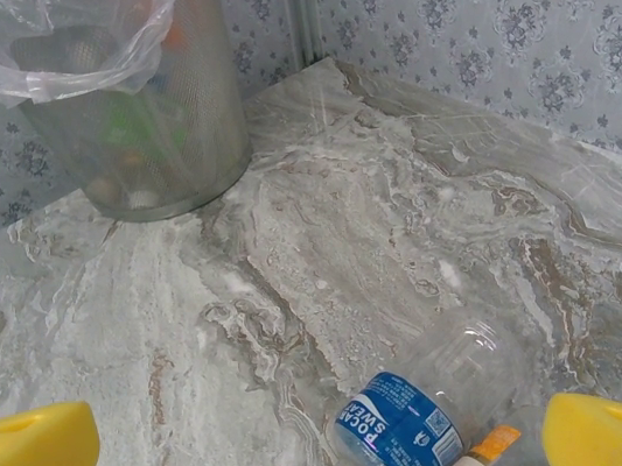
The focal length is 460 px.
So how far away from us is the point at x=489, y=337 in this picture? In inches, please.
13.4 inches

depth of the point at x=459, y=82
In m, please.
0.623 meters

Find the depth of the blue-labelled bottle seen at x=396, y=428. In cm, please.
25.2 centimeters

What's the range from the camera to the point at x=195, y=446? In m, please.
0.323 meters

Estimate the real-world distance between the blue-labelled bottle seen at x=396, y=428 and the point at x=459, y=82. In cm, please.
51.1 centimeters

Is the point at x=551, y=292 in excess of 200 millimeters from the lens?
yes

